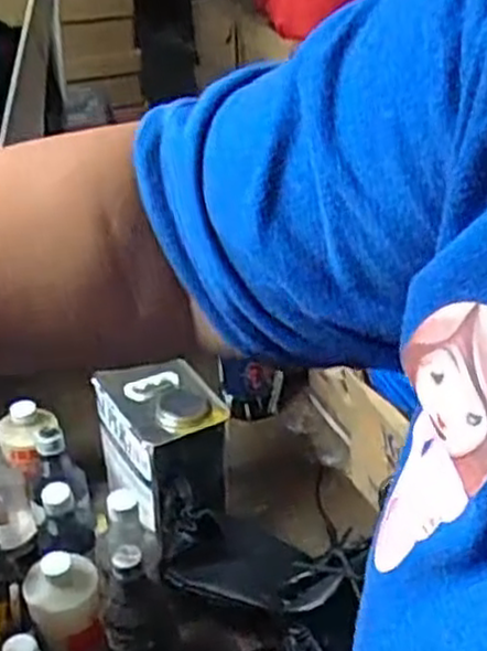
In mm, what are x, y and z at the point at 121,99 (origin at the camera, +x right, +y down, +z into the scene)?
(-267, -496, 1920)

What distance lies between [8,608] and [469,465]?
2.319 ft

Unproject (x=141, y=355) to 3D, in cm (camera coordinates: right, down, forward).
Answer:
(-4.4, 1.4, 36.2)

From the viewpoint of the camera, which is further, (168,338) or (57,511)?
(57,511)

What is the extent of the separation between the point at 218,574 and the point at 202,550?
3.3cm

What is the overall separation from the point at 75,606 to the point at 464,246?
2.350 ft

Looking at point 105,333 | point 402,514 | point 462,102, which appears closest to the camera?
point 462,102

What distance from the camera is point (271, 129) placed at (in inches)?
10.54

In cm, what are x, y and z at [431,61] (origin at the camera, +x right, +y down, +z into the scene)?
(5.0, -6.9, 21.9)

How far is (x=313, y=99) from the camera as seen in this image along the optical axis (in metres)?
0.257

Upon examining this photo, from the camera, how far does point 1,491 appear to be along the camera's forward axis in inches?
38.78

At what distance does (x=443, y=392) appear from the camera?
0.203 metres

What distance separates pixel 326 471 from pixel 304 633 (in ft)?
1.477

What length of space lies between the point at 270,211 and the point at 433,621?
0.454 feet

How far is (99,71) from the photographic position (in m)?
1.925

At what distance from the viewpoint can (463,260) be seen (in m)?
0.198

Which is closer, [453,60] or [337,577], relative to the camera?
[453,60]

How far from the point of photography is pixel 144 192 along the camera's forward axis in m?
0.318

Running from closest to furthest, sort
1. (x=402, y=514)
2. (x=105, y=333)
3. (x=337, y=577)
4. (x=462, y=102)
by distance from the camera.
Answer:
(x=462, y=102) → (x=402, y=514) → (x=105, y=333) → (x=337, y=577)

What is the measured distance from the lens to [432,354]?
20.6 centimetres

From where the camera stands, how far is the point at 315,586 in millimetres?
706

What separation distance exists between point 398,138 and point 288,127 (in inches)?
1.79
